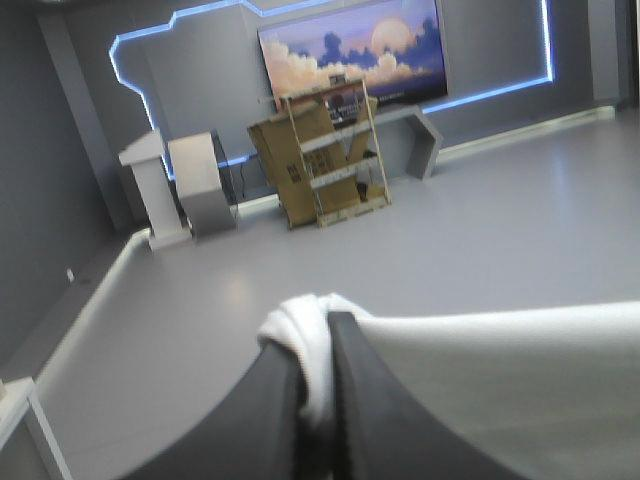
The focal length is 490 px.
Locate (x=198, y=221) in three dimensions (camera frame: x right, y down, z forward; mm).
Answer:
(-1186, 62, 4999)

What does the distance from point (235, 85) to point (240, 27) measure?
0.602 meters

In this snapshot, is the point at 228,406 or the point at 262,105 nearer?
the point at 228,406

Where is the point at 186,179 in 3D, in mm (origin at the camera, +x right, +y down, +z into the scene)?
(-1282, -356, 4904)

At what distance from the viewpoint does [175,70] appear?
532.7cm

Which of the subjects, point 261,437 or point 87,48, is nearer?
point 261,437

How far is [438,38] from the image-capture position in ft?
18.644

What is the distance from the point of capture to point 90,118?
5330mm

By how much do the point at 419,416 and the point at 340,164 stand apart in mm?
4751

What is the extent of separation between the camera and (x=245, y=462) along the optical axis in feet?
0.201

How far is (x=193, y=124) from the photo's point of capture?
5504 mm

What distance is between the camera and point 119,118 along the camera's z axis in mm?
5473

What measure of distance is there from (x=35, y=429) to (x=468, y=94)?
5.414 m

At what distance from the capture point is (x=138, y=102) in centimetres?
546.5

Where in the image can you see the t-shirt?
(499, 380)

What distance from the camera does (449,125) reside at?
602.0cm

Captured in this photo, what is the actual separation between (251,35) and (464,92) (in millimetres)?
2579

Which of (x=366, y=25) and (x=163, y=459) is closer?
(x=163, y=459)
